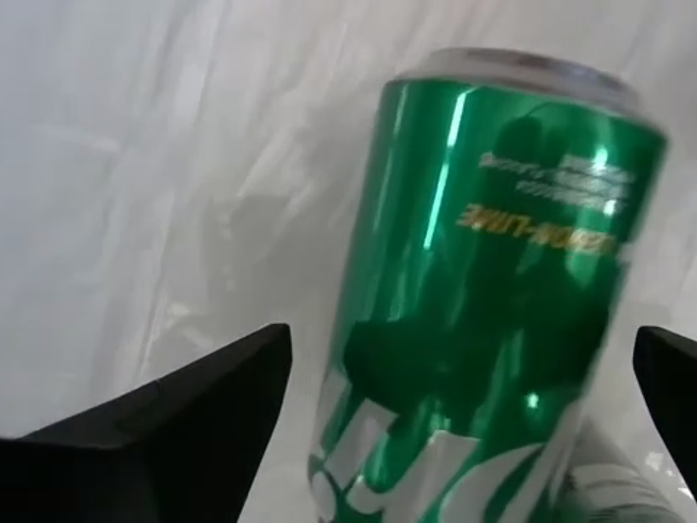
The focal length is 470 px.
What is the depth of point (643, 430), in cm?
17.5
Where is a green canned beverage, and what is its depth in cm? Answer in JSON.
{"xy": [517, 150], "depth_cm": 7.8}
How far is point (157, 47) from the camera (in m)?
0.125
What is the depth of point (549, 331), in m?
0.085
